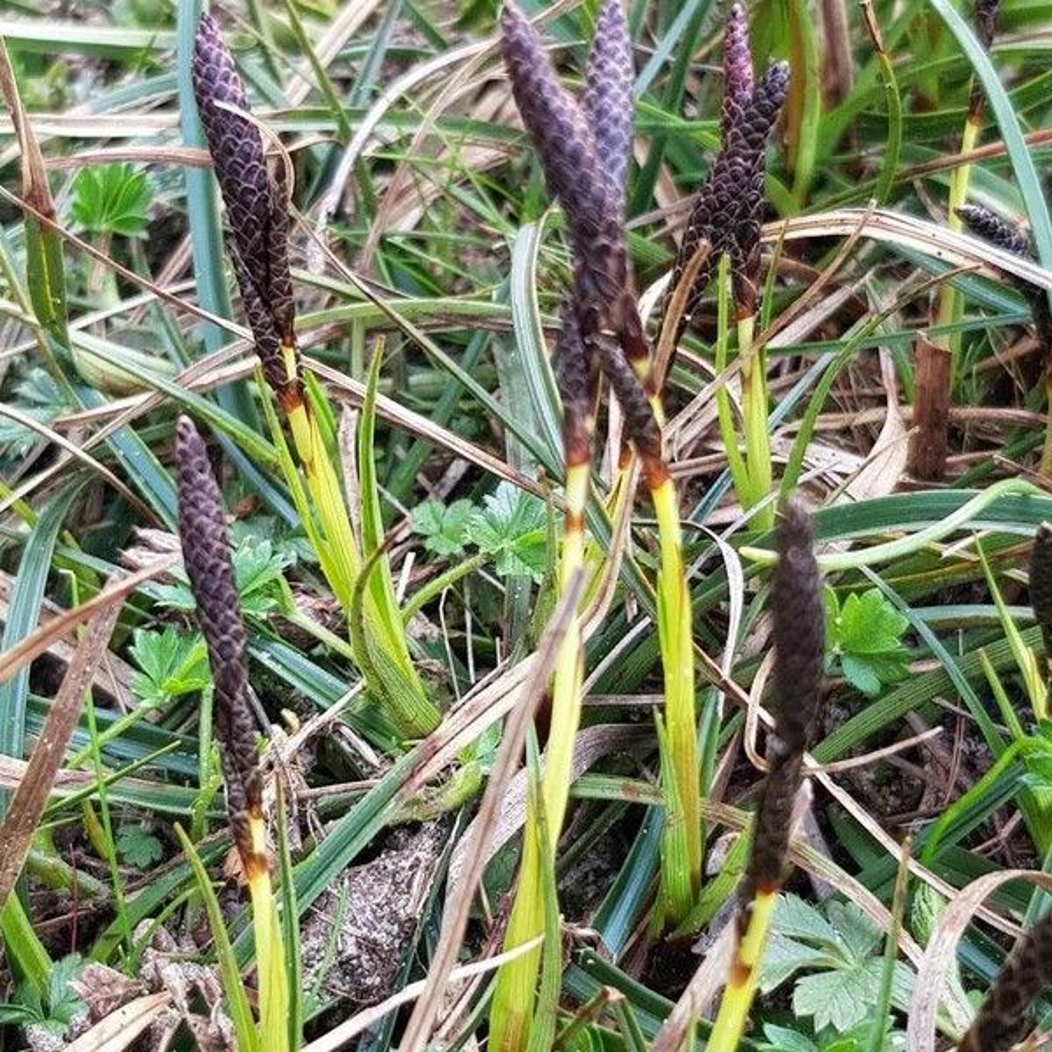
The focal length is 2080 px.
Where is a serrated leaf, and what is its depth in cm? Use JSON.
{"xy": [511, 532], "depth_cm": 30.1}
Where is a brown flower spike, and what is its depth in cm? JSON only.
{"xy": [218, 626], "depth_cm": 21.2}
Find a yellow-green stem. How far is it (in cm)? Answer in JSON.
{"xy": [679, 681], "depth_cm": 23.8}
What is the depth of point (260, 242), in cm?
24.0
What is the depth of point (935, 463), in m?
0.33
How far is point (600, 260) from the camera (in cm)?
21.0
